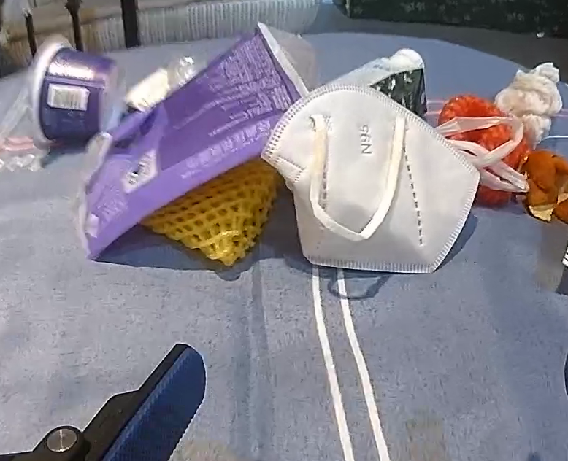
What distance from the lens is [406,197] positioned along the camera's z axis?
0.215 meters

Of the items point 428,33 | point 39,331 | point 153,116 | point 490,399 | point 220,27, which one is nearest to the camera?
point 490,399

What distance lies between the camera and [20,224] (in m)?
0.268

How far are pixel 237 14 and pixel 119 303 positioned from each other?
4.290ft

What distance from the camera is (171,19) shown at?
1.286 m

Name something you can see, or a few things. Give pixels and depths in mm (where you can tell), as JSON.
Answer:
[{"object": "mask", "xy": [377, 195], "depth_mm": 208}, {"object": "orange net", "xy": [475, 137]}]

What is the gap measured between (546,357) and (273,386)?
0.405 feet

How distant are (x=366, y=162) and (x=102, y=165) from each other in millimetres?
153

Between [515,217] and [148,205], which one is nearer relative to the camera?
[148,205]

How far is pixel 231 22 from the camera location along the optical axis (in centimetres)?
132.5

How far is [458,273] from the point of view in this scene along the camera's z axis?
222 millimetres

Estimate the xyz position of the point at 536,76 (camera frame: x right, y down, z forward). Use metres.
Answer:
(0.206, -0.131, 0.315)

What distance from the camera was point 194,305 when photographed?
21.5 cm

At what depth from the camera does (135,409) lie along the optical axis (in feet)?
0.279

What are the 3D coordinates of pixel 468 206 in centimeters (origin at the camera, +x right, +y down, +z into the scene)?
(10.0, -1.3, 23.1)

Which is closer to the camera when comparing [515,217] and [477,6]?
[515,217]

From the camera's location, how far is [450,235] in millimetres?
227

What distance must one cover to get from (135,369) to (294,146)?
122 millimetres
